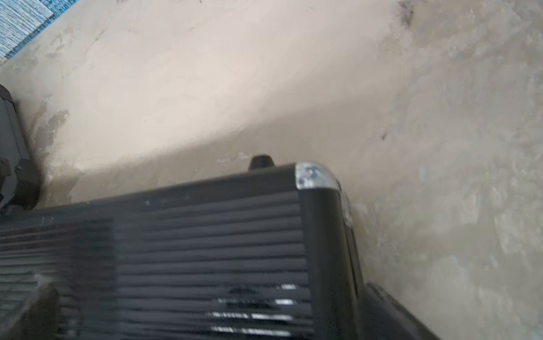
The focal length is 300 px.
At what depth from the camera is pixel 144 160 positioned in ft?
0.846

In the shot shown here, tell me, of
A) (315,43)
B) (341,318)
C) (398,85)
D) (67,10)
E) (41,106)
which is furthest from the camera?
(67,10)

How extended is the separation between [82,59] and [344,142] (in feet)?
1.070

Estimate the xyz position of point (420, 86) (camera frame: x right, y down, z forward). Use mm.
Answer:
(87, -48, 201)

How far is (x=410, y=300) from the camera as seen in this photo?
0.585ft

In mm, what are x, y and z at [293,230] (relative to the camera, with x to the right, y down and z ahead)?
(8, 24, 142)

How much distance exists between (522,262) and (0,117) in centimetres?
46.4

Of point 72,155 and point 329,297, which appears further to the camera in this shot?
point 72,155

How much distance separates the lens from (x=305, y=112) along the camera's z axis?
0.220 meters

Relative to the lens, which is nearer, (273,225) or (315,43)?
(273,225)

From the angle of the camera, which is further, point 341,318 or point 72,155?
point 72,155

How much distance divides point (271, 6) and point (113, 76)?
0.183m

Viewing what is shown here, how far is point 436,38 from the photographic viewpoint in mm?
205

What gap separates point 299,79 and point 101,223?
165mm

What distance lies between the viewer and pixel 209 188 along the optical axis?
16.2cm

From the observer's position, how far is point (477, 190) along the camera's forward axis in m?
0.180

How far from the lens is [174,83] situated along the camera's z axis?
0.883ft

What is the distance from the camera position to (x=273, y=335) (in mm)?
135

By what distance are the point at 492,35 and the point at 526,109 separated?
4.4 centimetres

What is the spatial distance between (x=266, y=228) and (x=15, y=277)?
0.188 m

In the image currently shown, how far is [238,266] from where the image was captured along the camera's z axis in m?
0.146

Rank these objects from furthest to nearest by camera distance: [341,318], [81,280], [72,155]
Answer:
1. [72,155]
2. [81,280]
3. [341,318]

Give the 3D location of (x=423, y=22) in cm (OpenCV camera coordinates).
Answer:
(9.4, -8.9, 21.0)
